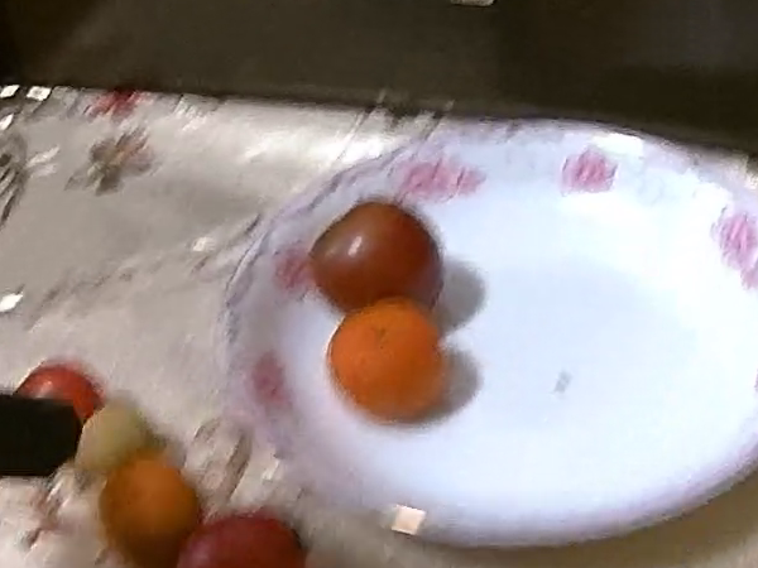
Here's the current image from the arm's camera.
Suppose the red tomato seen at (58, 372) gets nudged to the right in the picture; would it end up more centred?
yes
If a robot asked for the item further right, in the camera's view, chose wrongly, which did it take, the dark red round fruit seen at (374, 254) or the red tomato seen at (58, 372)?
the red tomato
